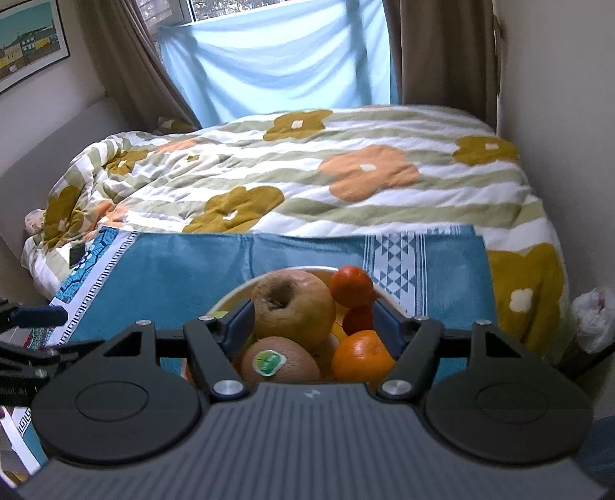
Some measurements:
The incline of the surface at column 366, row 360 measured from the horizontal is 11°.
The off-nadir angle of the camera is 47°.
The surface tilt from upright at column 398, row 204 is 86°.
